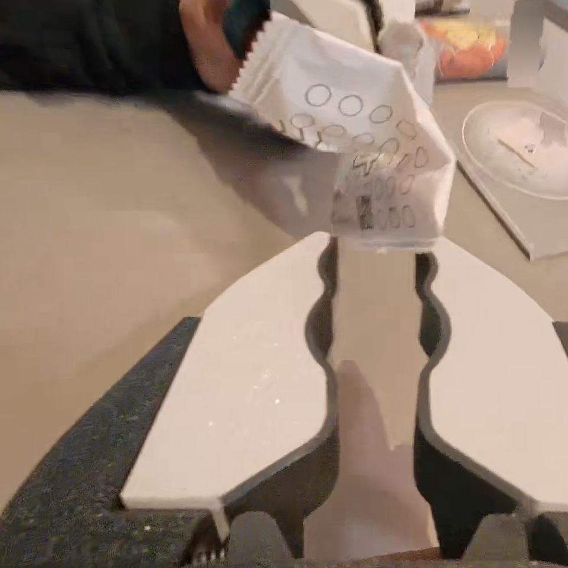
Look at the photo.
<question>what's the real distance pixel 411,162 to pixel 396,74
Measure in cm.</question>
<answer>It's about 2.1 centimetres.</answer>
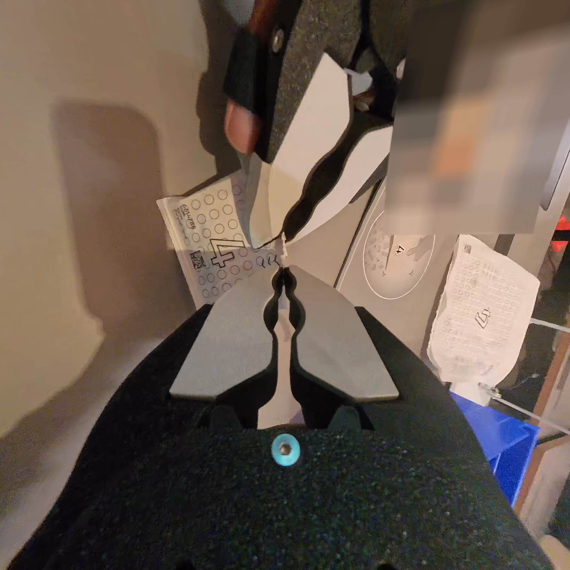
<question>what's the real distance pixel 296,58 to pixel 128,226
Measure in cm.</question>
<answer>It's about 12.9 centimetres.</answer>
